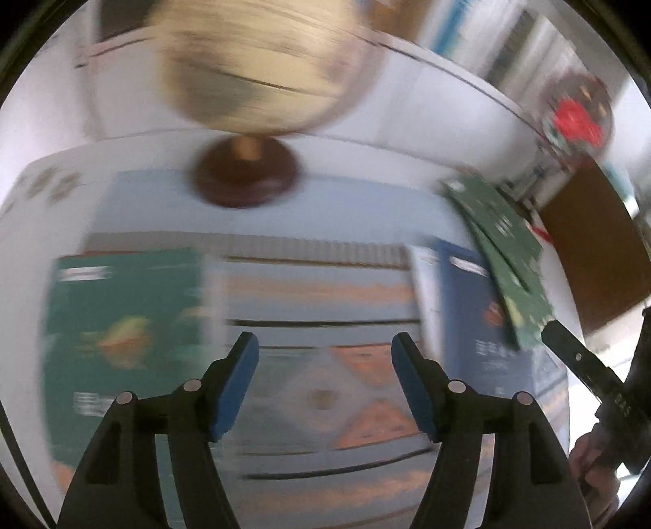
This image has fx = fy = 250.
The scene depth at the globe at [244, 183] is twenty-five centimetres.
Of the point at [134, 123] and the point at [480, 340], the more distant from the viewpoint is the point at [134, 123].
With the point at [336, 471] set to zero depth, the point at [526, 301] sits at twelve centimetres.
The scene depth at the point at [346, 210] is twenty-eight centimetres.
The distance between the lens and the point at [227, 152] is twenty-six centimetres.
Seen from the camera, the point at [215, 144] lies at a depth of twenty-seven centimetres.
